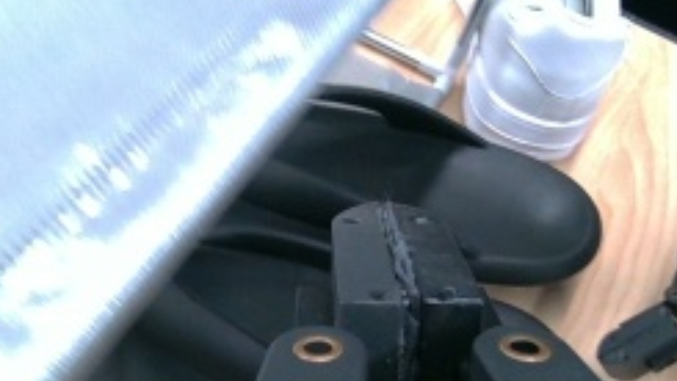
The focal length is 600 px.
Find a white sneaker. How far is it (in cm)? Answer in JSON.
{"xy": [554, 34], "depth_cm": 33.0}
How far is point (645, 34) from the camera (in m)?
0.497
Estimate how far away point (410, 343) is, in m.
0.082
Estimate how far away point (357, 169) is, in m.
0.331
